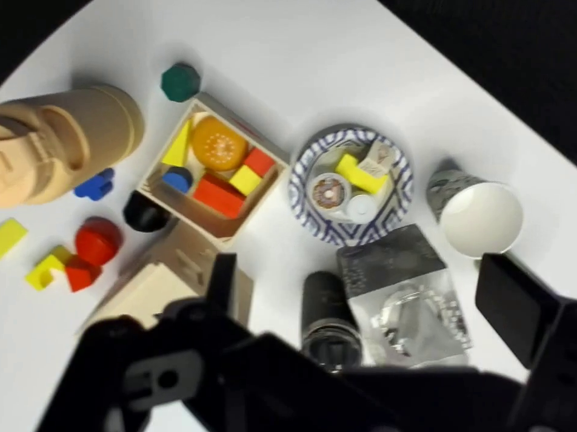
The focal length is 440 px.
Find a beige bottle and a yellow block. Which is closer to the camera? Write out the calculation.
Beige bottle: pixel (41, 141), depth: about 34.5 cm
Yellow block: pixel (6, 236), depth: about 62.8 cm
Depths: 34.5 < 62.8
Closer to the camera: beige bottle
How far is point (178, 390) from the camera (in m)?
0.116
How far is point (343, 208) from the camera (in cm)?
55.3
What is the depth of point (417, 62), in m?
0.530
